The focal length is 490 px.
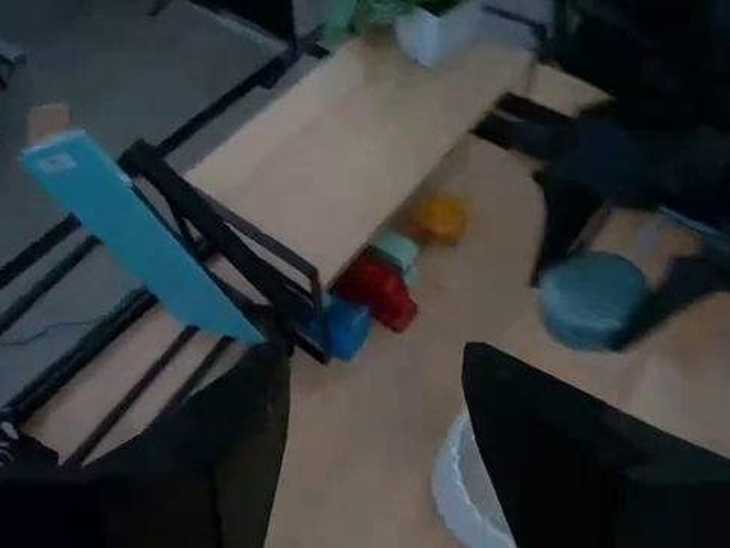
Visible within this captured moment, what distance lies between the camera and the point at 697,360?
539mm

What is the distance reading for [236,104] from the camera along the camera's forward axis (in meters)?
1.993

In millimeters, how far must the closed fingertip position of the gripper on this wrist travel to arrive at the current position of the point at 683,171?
205

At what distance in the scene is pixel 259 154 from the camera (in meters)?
0.507

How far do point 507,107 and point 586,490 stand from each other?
742mm

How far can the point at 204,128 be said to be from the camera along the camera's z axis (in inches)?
75.46

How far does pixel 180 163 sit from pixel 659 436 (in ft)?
6.324

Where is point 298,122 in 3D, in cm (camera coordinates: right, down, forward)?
(-7.3, -16.4, 53.3)

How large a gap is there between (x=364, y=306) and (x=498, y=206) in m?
0.255

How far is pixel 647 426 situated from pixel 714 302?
616 mm

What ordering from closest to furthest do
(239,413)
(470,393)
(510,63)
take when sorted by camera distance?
(239,413) → (470,393) → (510,63)

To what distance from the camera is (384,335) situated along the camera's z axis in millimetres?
557

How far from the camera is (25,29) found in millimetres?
2319

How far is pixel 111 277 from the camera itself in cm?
145.6

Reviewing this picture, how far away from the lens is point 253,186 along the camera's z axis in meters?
0.483

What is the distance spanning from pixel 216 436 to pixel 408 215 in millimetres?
598

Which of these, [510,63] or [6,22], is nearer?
[510,63]

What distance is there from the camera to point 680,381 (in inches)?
20.71

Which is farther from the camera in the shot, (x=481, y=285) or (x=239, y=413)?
(x=481, y=285)

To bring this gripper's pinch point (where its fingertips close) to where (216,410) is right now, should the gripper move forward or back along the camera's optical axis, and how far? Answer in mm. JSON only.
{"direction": "back", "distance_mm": 39}

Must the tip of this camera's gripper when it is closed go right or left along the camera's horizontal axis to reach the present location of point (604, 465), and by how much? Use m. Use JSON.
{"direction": "right", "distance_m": 0.027}

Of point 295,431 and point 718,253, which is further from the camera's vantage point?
point 295,431

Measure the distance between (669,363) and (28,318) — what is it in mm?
1562

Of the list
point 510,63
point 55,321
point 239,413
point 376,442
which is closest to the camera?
point 239,413

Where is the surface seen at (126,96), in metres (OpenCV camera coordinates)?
(-1.016, -0.756, 2.025)

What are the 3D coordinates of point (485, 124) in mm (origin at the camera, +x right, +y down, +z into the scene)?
(172, -214, 720)

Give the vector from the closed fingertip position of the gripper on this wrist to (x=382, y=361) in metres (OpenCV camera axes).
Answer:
(0.016, 0.076, 0.431)
